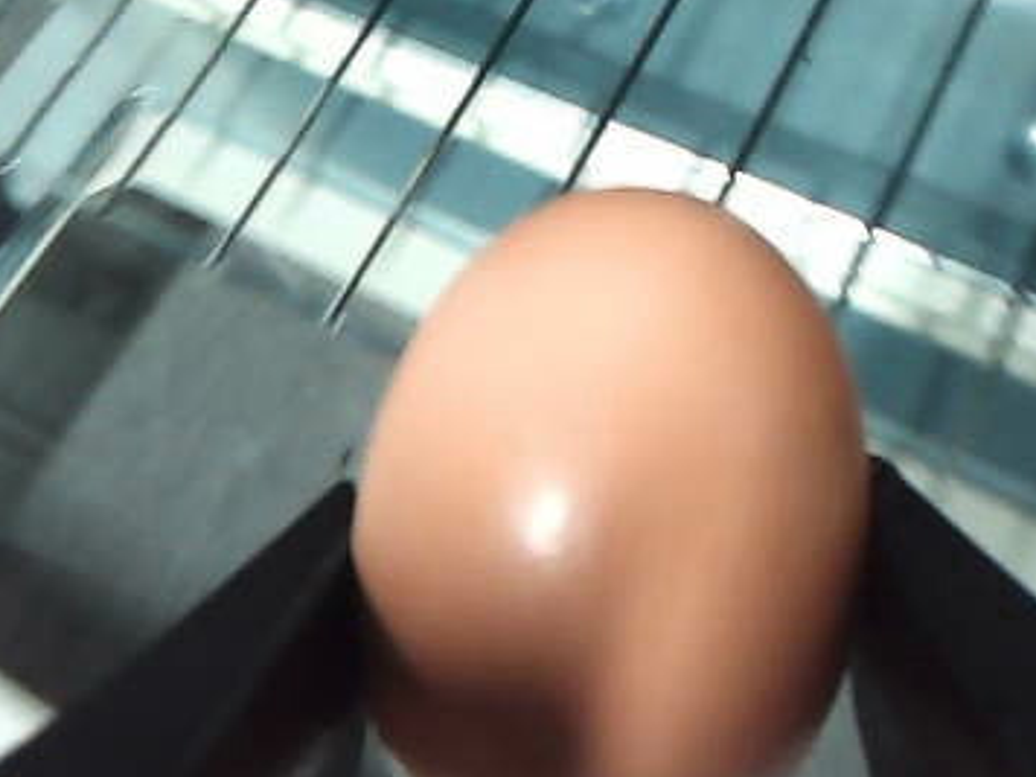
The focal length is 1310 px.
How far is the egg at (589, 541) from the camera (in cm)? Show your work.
Actual size: about 3.9 cm
Endpoints: (353, 541), (862, 541)
Size in the image = 862 - 353 = 509 px
Depth = focal length * actual size / size in the image = 1310 * 3.9 / 509 = 10.0 cm
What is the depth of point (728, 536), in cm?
9.4
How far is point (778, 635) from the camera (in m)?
0.095
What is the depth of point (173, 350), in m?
0.291
